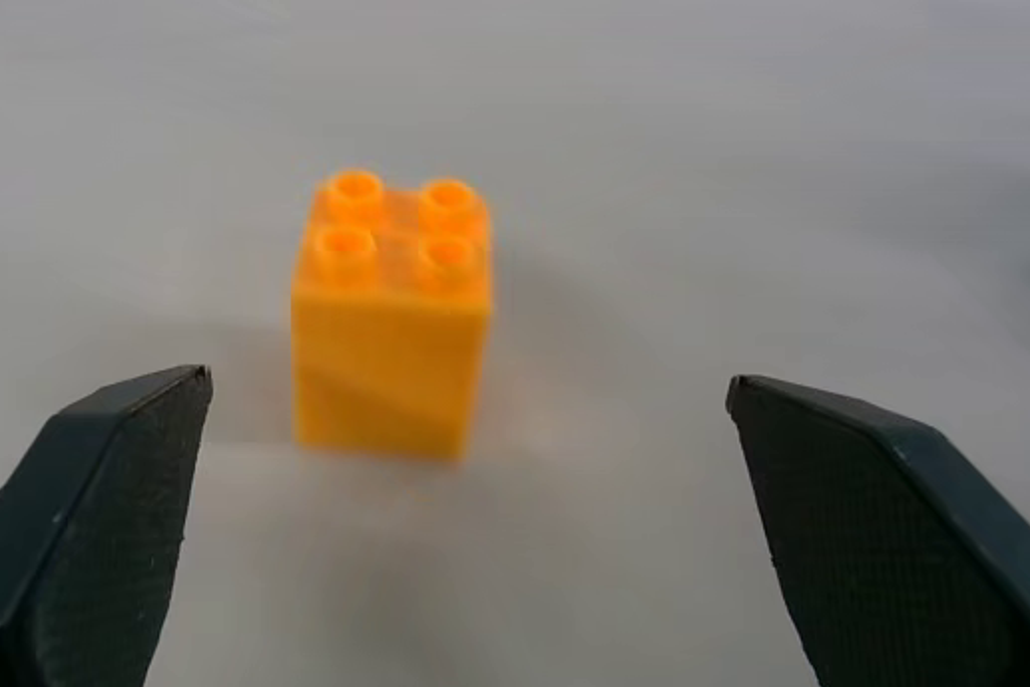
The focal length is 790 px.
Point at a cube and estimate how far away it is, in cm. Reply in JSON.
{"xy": [391, 317], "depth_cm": 13.3}
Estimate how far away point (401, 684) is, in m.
0.119
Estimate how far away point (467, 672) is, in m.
0.122
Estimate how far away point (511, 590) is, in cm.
13.5
